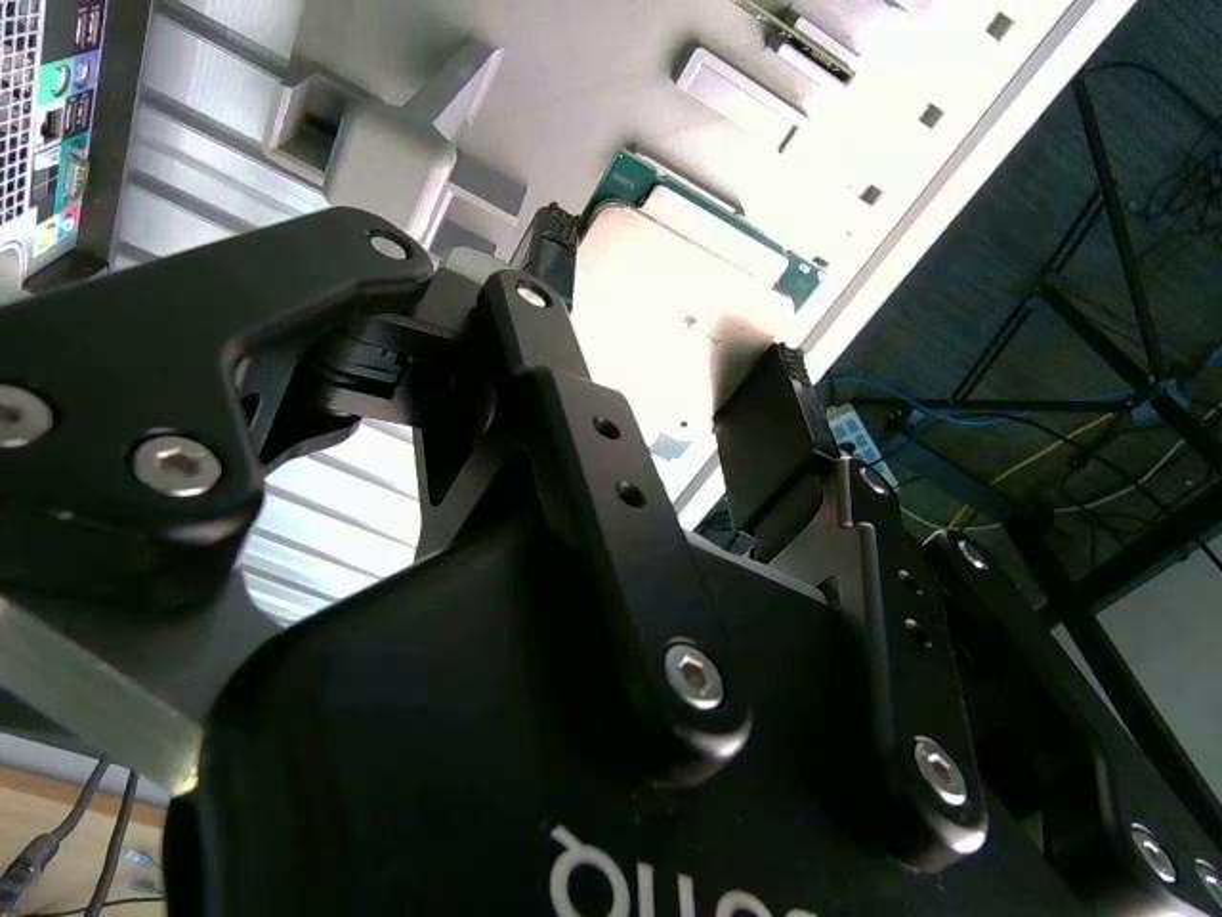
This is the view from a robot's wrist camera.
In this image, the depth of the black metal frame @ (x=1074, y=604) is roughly 50.0 inches.
